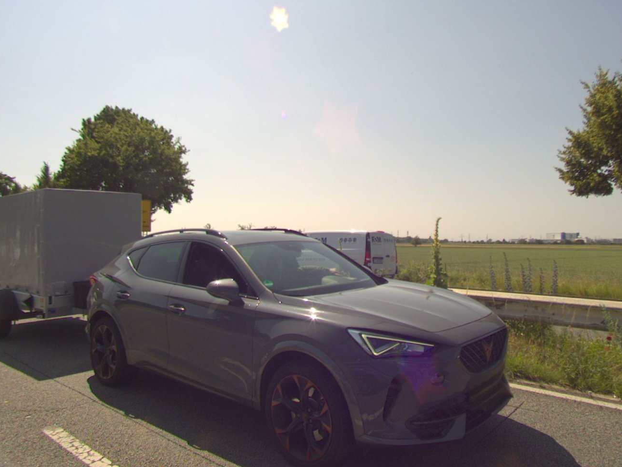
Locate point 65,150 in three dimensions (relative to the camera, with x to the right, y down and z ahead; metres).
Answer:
(-19.06, -6.27, 37.37)

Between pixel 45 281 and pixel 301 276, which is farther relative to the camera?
pixel 45 281

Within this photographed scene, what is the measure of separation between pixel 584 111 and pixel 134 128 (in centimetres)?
3088

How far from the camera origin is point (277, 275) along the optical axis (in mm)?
4708

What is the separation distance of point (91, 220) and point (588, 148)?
1749 centimetres

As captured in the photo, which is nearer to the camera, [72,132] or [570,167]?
[570,167]

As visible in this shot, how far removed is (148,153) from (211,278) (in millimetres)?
34711

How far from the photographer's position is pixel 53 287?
6363 millimetres

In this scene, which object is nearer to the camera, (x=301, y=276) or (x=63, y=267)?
(x=301, y=276)

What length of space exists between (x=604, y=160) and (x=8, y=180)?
253ft

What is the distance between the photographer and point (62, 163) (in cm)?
3956

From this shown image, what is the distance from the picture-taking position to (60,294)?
6.47 meters

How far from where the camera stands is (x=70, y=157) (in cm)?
4044

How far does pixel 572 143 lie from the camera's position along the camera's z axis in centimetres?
1791

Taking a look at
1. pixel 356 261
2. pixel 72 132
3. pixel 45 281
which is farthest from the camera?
pixel 72 132

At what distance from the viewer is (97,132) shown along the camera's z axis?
35849mm

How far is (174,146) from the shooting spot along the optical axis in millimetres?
39401

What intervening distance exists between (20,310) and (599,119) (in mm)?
18417

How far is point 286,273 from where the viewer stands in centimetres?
491

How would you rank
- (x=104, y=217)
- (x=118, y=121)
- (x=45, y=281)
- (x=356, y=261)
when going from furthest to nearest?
(x=118, y=121)
(x=104, y=217)
(x=45, y=281)
(x=356, y=261)

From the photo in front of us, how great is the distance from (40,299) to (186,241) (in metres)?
3.39

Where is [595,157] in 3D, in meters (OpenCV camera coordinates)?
(10.46, -2.70, 17.36)

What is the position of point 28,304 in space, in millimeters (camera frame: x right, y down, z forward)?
(-3877, 945, 6652)
